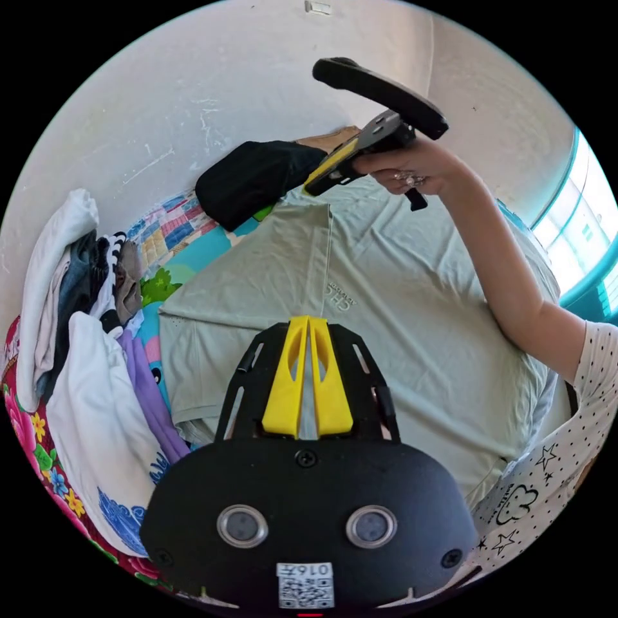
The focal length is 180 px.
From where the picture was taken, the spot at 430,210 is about 48.3 cm away.
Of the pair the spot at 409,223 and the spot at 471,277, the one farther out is the spot at 409,223.
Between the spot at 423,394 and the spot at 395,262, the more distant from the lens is the spot at 395,262.
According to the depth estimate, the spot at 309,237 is 44.5 cm from the camera.
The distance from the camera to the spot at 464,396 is 27.2 cm.
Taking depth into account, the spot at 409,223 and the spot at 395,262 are 18.2 cm apart.
